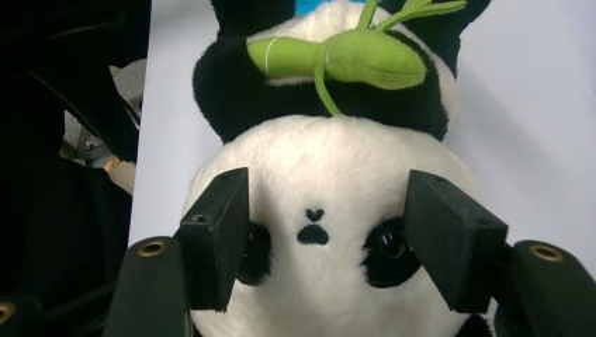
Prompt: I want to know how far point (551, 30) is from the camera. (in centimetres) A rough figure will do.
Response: Point (551, 30) appears at a camera distance of 26 cm.

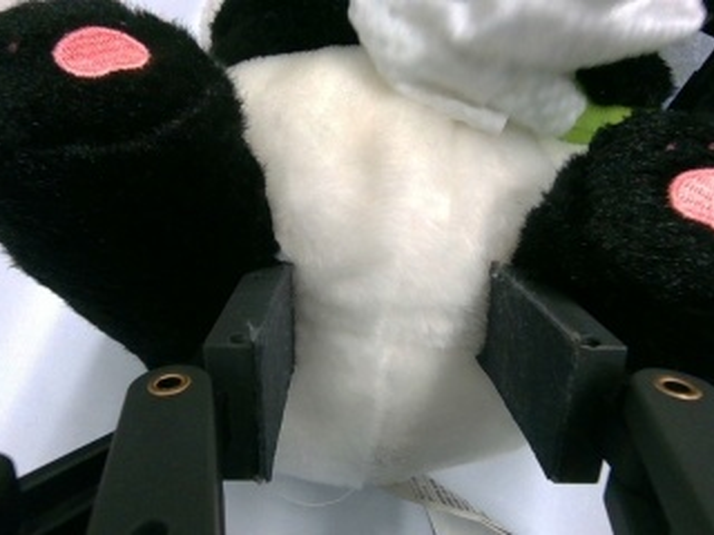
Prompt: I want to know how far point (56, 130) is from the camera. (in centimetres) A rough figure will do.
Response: Point (56, 130) appears at a camera distance of 7 cm.

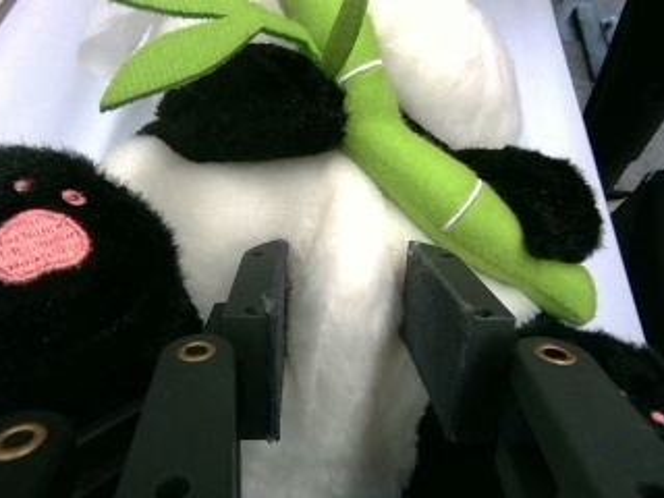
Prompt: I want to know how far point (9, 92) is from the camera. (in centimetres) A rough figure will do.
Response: Point (9, 92) appears at a camera distance of 25 cm.

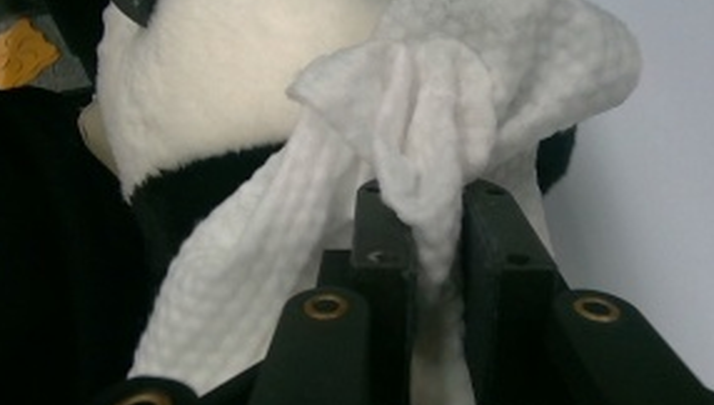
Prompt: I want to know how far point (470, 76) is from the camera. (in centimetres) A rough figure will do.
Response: Point (470, 76) appears at a camera distance of 9 cm.

